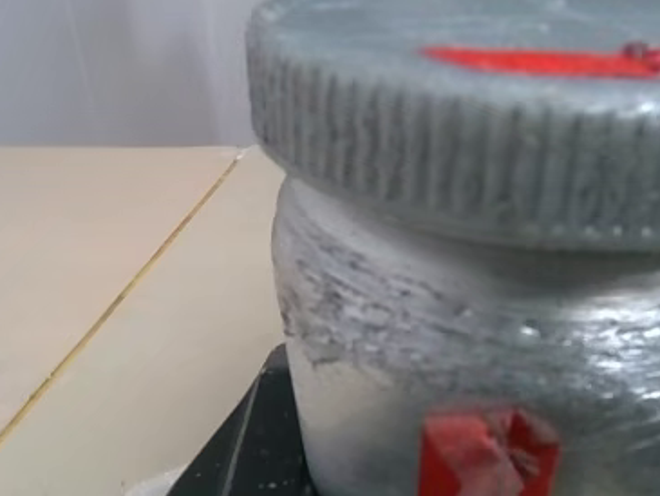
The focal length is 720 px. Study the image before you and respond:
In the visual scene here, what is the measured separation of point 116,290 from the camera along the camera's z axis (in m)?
0.474

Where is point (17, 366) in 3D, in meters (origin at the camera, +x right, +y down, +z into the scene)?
(-0.173, 0.067, 0.411)

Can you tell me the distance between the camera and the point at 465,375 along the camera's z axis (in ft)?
0.171

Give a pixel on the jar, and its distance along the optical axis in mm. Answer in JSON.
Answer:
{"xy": [528, 395], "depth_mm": 51}

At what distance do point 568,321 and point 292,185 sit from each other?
0.025 m

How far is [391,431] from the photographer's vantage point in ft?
0.182

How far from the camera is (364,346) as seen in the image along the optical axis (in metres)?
0.055

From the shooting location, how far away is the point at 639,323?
0.050 m

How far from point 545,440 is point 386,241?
19 mm

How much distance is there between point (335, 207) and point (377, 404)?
16 mm

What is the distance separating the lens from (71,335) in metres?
0.433

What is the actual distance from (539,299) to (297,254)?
0.065 ft

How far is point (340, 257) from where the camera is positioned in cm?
5.5

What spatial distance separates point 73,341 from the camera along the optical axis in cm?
42.7

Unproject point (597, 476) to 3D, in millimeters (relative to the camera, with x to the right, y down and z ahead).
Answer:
(21, 18, 52)
